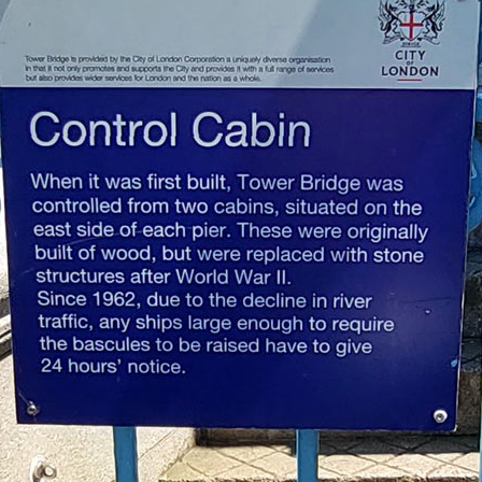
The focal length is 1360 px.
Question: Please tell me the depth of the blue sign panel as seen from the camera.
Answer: Roughly 1.179 meters.

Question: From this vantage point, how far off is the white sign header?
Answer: It's 1.135 meters away.

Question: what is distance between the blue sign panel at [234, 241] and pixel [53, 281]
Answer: My estimate is 0.163 meters.

